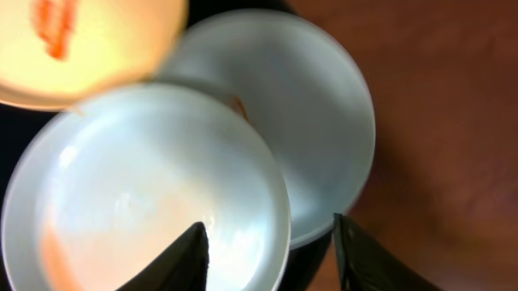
Input: Do you need to move left to be aligned with the black tray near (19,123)?
Output: yes
Input: How far is the black tray beyond where the jaws currently end, along the gripper axis?
Output: 4.6 in
